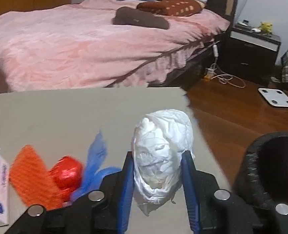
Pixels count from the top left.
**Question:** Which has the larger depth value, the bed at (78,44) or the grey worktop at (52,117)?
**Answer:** The bed

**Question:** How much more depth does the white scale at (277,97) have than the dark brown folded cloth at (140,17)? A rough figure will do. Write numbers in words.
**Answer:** Forty-three centimetres

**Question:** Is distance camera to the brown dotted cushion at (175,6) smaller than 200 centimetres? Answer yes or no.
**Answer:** Yes

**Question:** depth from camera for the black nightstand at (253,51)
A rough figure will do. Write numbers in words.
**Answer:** One hundred fifty-eight centimetres

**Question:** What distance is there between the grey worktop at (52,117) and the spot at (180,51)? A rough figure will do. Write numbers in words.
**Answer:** Ninety-seven centimetres

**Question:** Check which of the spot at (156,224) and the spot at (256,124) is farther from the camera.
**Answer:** The spot at (256,124)

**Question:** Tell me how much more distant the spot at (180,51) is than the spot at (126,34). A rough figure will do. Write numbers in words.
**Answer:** Thirty-one centimetres

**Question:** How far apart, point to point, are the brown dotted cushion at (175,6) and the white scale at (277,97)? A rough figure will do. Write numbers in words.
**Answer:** One hundred sixteen centimetres

